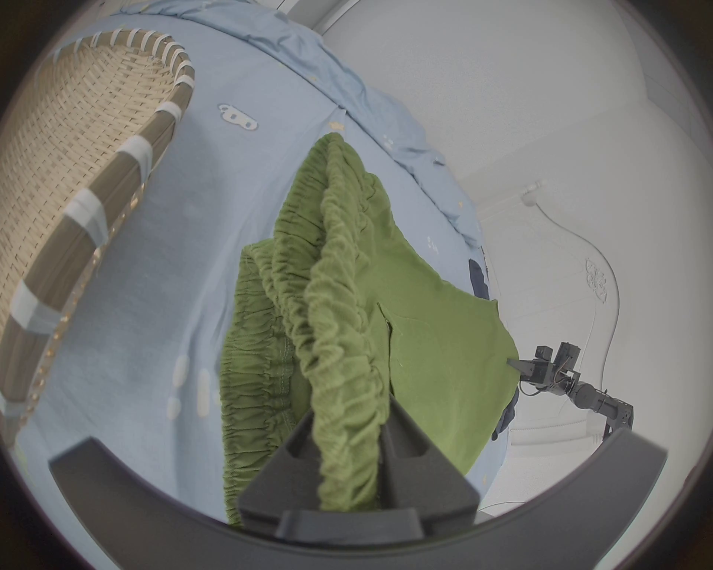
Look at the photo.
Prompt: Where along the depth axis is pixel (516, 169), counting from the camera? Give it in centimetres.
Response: 103.3 centimetres.

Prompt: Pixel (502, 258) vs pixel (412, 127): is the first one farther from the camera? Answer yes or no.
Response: Yes.

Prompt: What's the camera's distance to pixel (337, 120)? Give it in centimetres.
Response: 28.9 centimetres.

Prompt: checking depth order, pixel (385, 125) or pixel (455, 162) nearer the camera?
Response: Pixel (385, 125).

